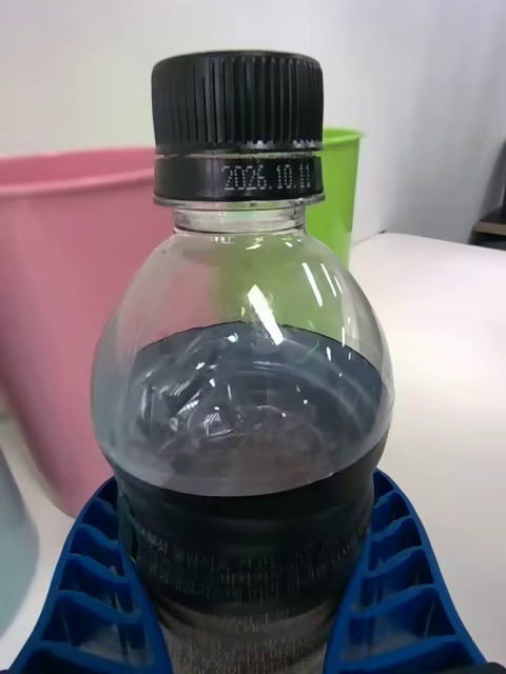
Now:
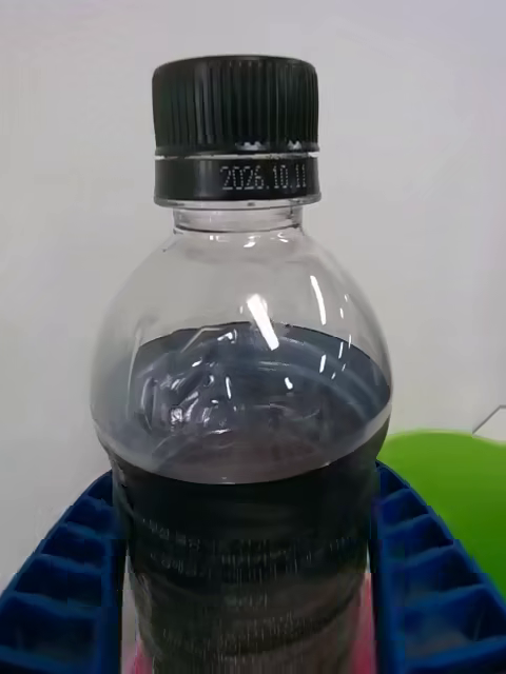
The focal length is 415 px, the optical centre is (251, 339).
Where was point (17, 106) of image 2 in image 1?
out of view
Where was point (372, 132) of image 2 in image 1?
out of view
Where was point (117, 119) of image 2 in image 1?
out of view
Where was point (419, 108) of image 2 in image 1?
out of view
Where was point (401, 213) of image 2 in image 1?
out of view
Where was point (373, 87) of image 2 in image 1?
out of view
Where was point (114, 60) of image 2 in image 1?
out of view
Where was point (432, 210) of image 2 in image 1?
out of view
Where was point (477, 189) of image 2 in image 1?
out of view
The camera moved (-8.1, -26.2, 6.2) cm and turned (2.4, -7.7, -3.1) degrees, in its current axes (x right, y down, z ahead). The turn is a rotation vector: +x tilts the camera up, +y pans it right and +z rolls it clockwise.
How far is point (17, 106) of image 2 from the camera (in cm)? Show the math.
In image 1: out of view, so can't triangulate
Depth by eye ~ 19.5 cm
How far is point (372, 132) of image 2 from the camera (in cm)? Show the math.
In image 1: out of view, so can't triangulate
Depth by eye ~ 29.9 cm
